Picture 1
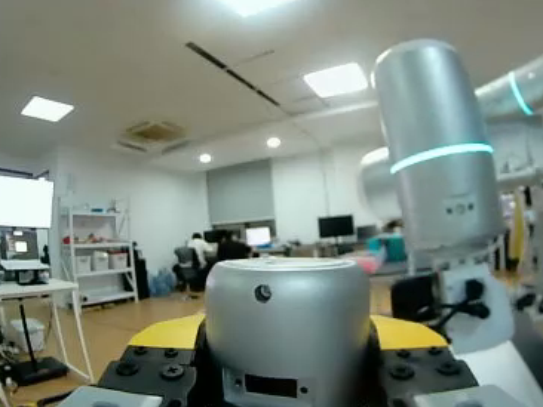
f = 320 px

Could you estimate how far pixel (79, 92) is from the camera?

Pixel (79, 92) sits about 2.84 m away.

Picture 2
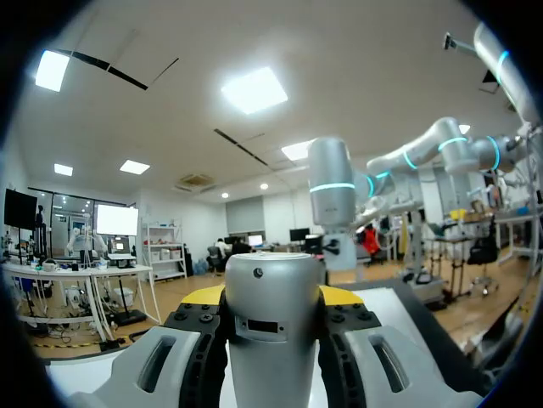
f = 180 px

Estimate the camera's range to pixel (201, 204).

About 5.53 m.

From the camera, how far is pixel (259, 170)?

Estimated at 4.20 m.

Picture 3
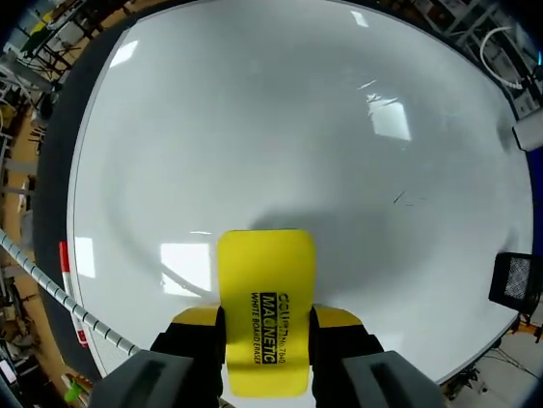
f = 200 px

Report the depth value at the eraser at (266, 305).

It's 0.09 m away.

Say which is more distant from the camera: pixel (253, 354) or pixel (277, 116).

I'd go with pixel (277, 116).

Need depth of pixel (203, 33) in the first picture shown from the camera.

It's roughly 2.29 m from the lens.

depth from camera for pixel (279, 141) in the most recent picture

About 0.15 m.

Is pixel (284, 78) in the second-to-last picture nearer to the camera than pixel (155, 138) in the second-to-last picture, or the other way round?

Pixel (284, 78) in the second-to-last picture sits closer.

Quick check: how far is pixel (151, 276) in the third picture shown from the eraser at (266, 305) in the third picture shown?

~0.11 m

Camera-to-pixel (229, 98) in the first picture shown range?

Close to 3.56 m.

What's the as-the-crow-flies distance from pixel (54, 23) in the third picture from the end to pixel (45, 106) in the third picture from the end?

approx 1.54 m

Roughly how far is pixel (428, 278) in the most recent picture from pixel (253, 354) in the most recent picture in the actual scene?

About 0.17 m.

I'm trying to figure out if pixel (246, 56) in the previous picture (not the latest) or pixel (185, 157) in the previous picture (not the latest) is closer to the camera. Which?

That would be pixel (246, 56) in the previous picture (not the latest).

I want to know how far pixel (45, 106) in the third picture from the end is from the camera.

Close to 2.88 m.

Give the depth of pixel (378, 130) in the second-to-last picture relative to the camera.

That's 2.62 m.

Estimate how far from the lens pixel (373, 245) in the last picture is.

Somewhere near 0.15 m.

